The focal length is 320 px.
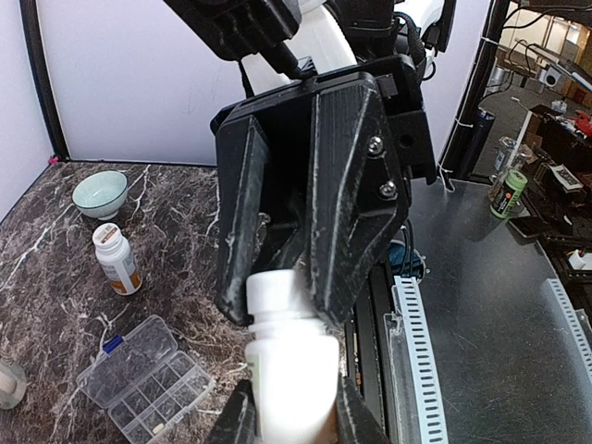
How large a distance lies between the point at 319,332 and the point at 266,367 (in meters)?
0.017

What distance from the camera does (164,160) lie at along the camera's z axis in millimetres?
757

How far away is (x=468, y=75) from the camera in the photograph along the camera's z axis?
0.565 metres

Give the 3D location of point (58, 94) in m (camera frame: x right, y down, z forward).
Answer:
(-0.596, -0.333, 0.626)

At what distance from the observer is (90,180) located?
52.3 centimetres

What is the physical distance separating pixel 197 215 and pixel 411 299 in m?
0.393

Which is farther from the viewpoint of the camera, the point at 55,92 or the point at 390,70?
the point at 55,92

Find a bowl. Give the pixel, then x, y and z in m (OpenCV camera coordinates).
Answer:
(101,192), at (-0.359, -0.058, 0.534)

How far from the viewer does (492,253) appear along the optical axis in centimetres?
54.5

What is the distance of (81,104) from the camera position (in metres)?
0.649

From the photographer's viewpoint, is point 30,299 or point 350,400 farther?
point 30,299

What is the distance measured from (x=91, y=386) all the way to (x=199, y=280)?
222 mm

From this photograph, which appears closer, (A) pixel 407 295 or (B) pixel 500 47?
(A) pixel 407 295

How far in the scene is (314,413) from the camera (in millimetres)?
73

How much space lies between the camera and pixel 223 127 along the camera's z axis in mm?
130

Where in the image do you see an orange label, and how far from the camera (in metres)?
(119, 285), 0.402 metres

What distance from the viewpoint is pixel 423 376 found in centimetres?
36.4

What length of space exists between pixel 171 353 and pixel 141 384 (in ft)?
0.189

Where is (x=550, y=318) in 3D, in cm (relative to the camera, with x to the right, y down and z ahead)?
(48.9, 17.8, 43.2)
